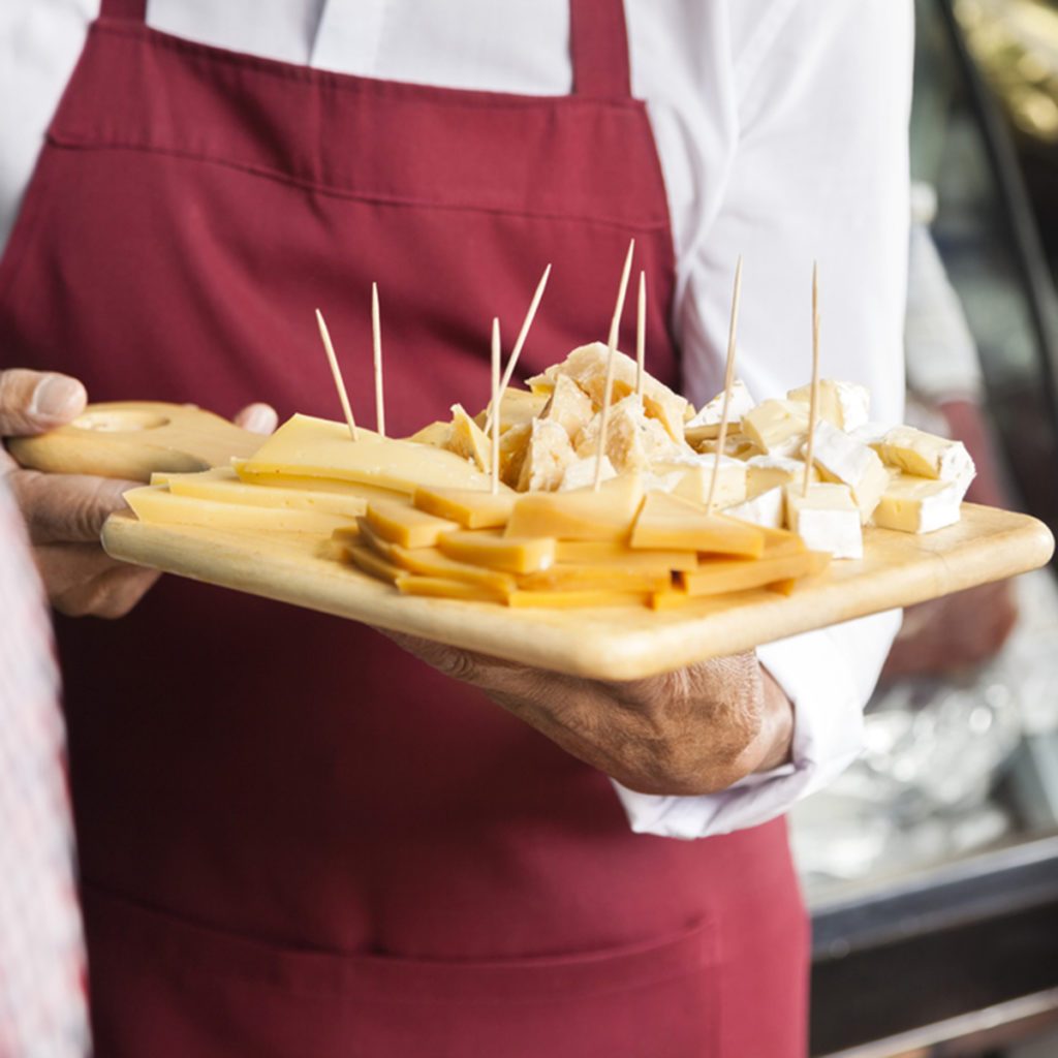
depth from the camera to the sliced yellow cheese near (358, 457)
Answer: approximately 25.4 inches
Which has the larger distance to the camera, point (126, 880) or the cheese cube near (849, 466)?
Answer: point (126, 880)
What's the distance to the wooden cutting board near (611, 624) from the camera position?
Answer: approximately 22.1 inches
